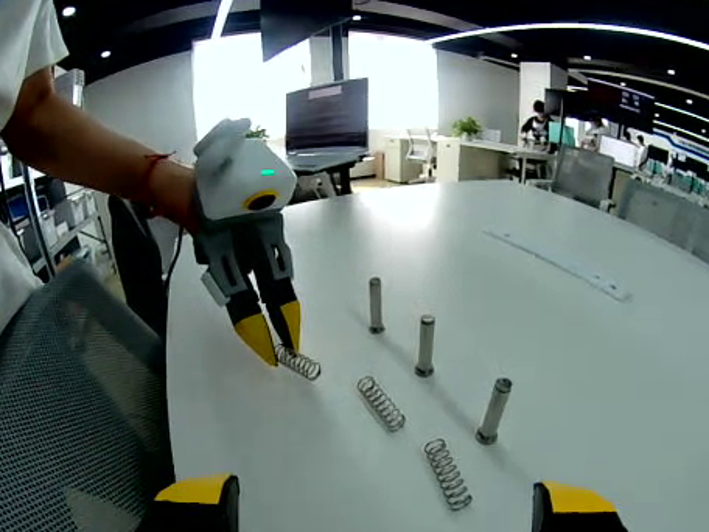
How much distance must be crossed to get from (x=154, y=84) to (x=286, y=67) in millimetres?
1660

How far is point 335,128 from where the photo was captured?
962 mm

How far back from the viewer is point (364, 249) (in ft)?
1.762

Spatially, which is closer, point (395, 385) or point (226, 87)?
point (395, 385)

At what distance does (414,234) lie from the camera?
1.949 feet

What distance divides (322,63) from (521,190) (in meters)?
3.816

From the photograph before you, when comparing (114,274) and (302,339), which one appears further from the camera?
(114,274)

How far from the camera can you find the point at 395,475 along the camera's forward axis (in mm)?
183

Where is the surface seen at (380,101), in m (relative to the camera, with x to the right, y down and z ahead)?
(0.322, -2.385, 4.311)

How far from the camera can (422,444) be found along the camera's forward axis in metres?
0.206

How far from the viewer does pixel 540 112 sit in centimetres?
353.7

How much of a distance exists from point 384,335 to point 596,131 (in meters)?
3.760

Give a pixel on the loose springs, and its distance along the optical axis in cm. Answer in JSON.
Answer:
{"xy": [447, 472], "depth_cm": 17.4}

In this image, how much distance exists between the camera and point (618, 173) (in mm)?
2126

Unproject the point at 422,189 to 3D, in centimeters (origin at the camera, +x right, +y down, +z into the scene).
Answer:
(19.7, -23.5, 95.5)

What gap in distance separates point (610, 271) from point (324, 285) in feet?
1.583

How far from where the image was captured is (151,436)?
0.745 ft

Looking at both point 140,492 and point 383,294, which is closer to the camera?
point 140,492
